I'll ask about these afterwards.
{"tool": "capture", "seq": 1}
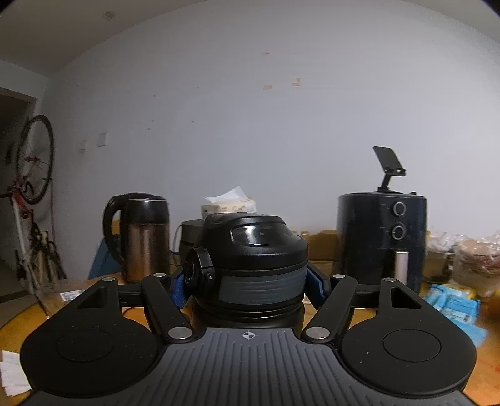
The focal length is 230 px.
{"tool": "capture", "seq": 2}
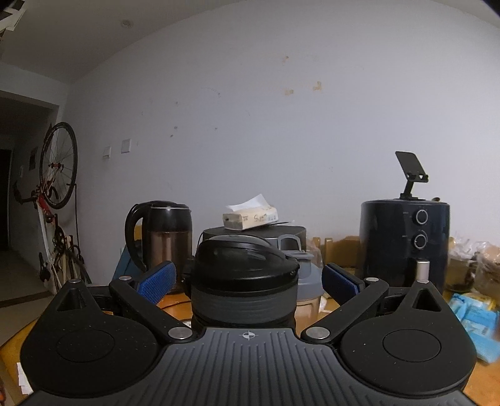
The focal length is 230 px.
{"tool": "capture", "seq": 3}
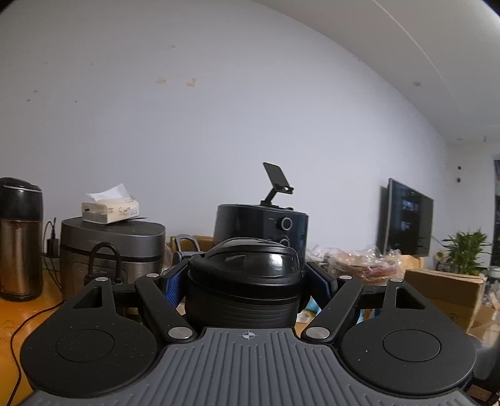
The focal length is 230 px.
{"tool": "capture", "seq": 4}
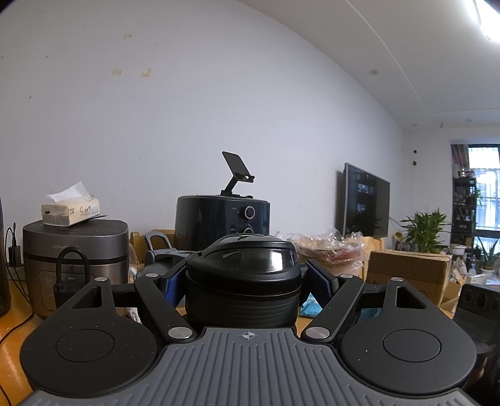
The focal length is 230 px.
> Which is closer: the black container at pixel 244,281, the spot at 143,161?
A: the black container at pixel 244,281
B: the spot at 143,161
A
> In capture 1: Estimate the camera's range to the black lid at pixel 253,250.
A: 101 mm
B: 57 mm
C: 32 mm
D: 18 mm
A
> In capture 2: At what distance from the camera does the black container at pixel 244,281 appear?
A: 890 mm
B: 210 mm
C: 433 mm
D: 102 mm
D
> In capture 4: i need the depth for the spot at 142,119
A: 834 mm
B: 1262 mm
A
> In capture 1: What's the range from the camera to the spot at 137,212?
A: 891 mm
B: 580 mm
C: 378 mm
B
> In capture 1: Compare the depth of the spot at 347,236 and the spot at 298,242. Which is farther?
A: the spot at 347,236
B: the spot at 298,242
A
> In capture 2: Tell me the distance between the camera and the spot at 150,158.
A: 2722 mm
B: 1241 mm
B
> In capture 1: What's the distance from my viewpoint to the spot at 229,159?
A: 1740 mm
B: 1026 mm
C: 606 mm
B
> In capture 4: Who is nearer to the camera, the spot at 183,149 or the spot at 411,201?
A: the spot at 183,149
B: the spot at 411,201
A
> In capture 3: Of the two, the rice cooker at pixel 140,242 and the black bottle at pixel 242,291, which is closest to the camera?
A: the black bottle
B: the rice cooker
A
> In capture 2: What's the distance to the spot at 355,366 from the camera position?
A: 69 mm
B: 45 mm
B
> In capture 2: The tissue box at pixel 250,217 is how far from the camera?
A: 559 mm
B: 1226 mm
A
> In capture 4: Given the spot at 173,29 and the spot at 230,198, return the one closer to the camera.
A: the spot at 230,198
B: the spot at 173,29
A
